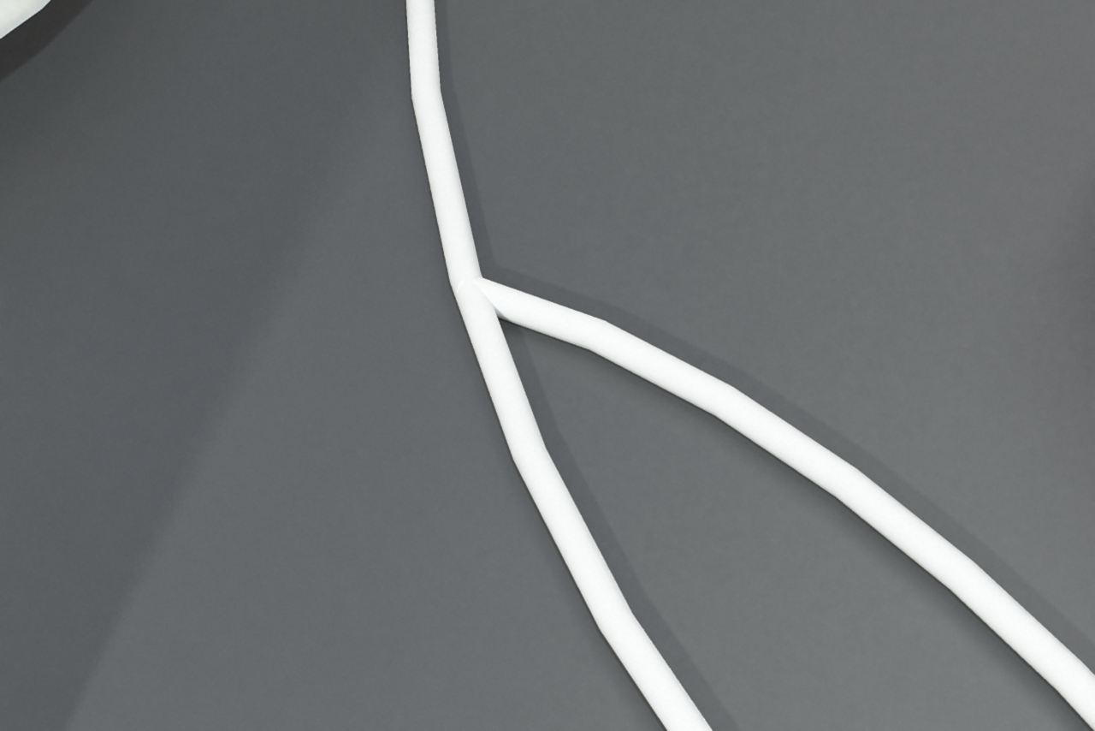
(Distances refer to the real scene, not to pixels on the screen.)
Please determine how far apart the spot at pixel (49, 420) and the spot at pixel (563, 317) are.
=> About 83 millimetres.
please estimate depth for the spot at pixel (49, 420)
=> Roughly 457 millimetres from the viewpoint.
How far back from the lens is the spot at pixel (782, 226)?
=> 486 millimetres.
Roughly how far is the spot at pixel (446, 154) from the spot at pixel (888, 144) in the actual scene?
=> Best guess: 77 millimetres.
How far does the camera sit from the spot at pixel (563, 317)?
=> Approximately 463 millimetres.
I'd like to know the distance between the spot at pixel (782, 226) and the spot at pixel (595, 658).
=> About 102 millimetres, straight-line.
Camera-to-spot at pixel (595, 658) range?
=> The depth is 415 millimetres.
Give me the depth of the spot at pixel (446, 154).
=> Roughly 496 millimetres.
